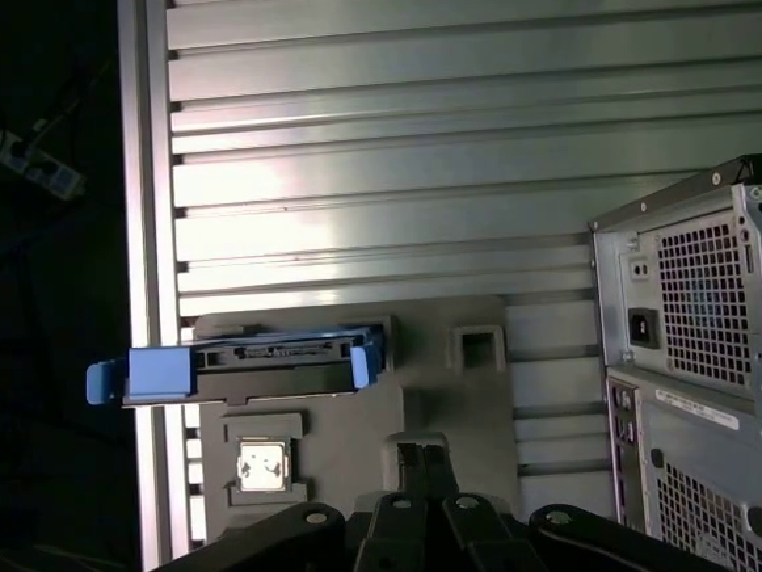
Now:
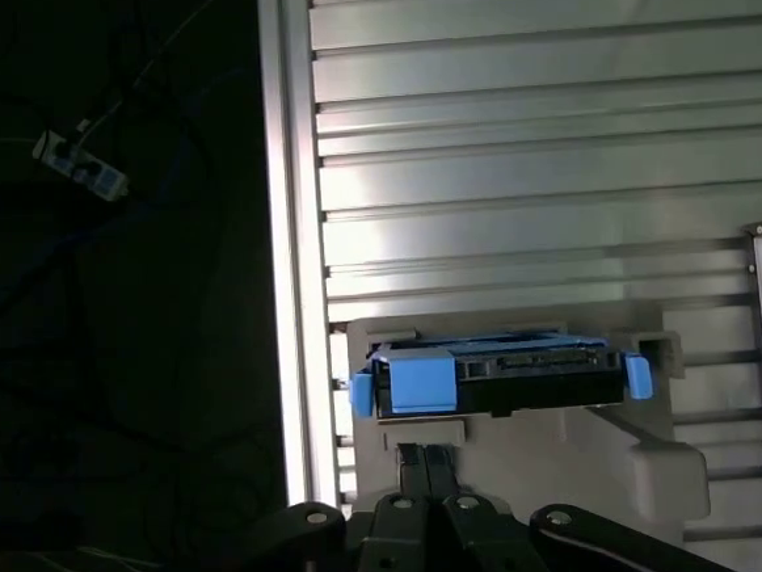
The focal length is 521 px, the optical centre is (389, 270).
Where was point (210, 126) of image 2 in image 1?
hidden
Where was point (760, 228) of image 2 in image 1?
[595, 224]
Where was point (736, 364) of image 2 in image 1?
[583, 358]
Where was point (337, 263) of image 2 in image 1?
[191, 258]
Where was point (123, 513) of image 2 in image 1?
[78, 511]
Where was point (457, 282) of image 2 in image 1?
[305, 277]
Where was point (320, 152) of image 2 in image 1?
[175, 150]
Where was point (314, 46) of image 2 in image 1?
[170, 46]
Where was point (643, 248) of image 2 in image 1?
[489, 244]
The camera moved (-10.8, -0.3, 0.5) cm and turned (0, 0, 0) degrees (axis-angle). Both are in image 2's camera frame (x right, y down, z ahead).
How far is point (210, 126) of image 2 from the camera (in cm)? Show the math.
Match in image 1: hidden, so can't triangulate
Estimated depth ≈ 122.9 cm
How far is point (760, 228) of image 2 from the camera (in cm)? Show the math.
Match in image 1: (595, 224)
Lens distortion: small
Without the rotation = (595, 224) rotated by (0, 0, 0) degrees = (595, 224)
Disparity in x = 595 − 760 = -165 px
Pixels from centre = 595 − 389 = 206 px
Depth = (focal length × move right − pixels from centre × move ahead) ÷ disparity = (521 × (-10.8) − 206 × 0.5) ÷ (-165) = (-5626.8 − 103) ÷ (-165) = -5729.8 ÷ (-165) = 34.7 cm
